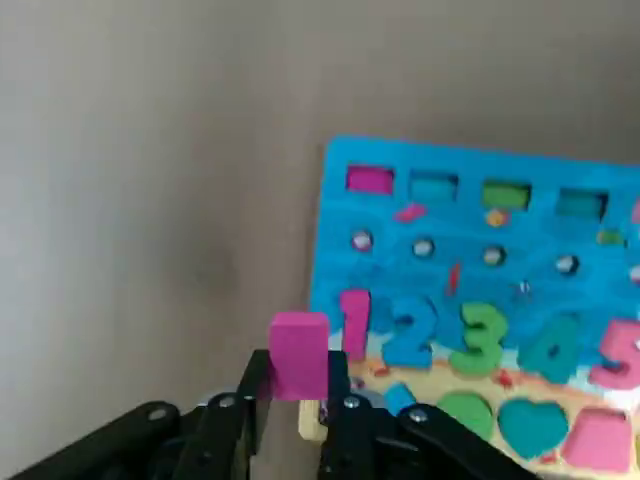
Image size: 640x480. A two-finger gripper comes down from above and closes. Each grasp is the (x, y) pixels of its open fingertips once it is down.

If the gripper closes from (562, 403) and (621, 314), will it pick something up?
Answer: No

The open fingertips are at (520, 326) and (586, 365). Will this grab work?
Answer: Yes

